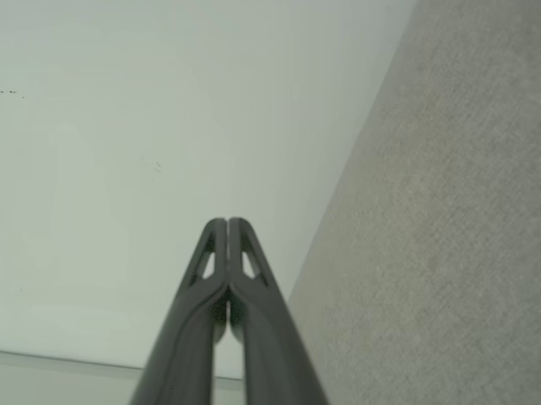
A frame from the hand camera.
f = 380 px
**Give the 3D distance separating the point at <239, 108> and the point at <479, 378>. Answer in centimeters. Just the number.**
47.8

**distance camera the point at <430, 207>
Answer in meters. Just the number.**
0.260

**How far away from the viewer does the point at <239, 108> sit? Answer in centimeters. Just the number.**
58.7

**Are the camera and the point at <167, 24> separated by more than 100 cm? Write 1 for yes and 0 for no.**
0

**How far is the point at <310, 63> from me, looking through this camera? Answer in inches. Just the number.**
22.0

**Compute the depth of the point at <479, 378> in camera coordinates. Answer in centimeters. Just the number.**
19.9

